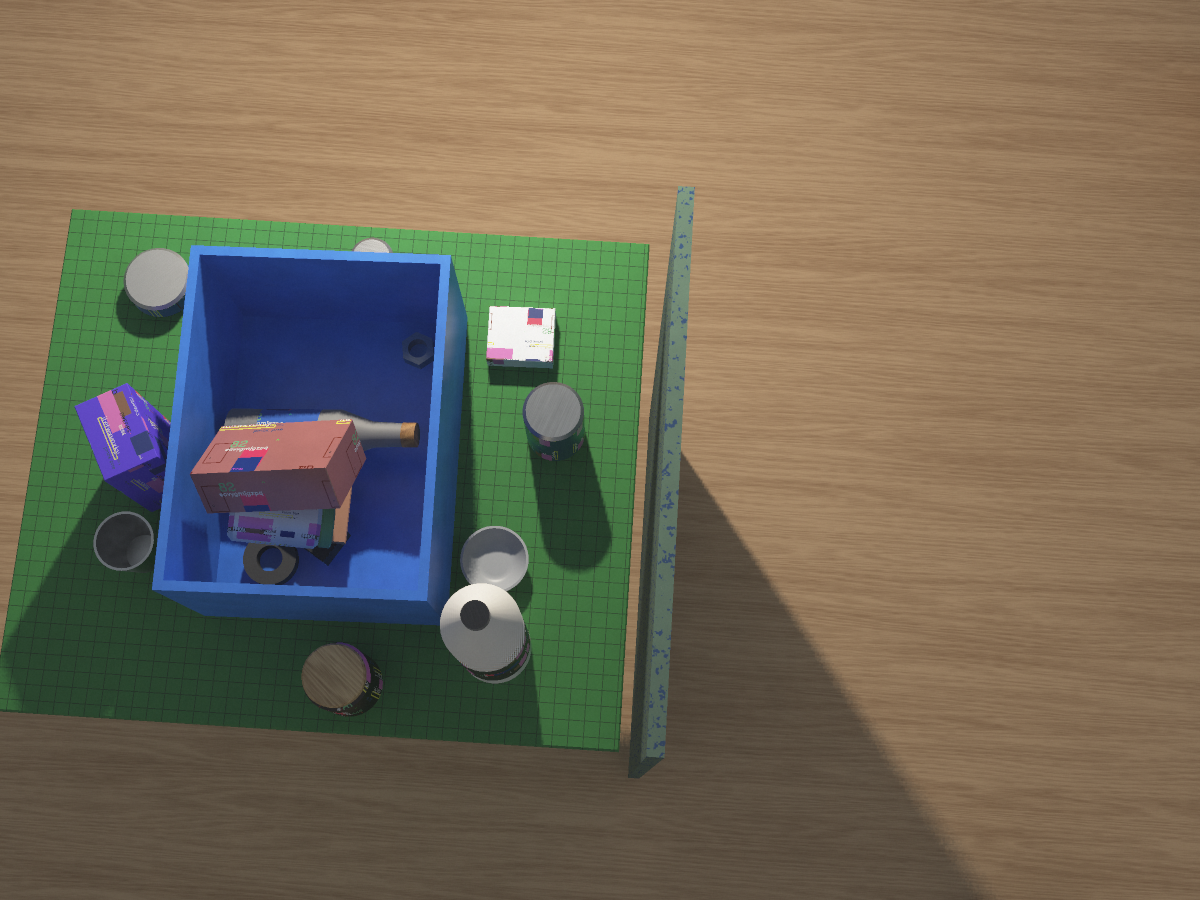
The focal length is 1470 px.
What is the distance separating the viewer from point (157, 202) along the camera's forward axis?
9.619 ft

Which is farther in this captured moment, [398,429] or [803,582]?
[803,582]

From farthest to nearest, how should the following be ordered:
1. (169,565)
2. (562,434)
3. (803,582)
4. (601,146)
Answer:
1. (601,146)
2. (803,582)
3. (562,434)
4. (169,565)

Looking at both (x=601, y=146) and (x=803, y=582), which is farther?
(x=601, y=146)

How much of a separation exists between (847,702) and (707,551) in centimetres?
37.7

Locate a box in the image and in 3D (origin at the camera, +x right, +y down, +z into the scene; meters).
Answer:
(521, 337), at (-0.100, -0.143, 1.873)

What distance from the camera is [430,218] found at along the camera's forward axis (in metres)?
2.92

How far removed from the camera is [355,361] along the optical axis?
189.1 centimetres

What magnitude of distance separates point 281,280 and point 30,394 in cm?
129.0

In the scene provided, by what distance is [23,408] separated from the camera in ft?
9.29

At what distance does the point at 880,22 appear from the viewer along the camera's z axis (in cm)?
302.7

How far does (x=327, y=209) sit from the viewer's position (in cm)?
292.8

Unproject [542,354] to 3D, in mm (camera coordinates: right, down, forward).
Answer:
(-73, -121, 1867)

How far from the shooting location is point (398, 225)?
9.581ft

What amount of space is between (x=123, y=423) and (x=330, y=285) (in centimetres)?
29.2

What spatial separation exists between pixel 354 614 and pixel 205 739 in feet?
3.56

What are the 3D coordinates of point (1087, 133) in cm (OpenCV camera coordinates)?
(98.2, -63.8, 296.8)

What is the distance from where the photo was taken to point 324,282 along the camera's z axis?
1.77 meters
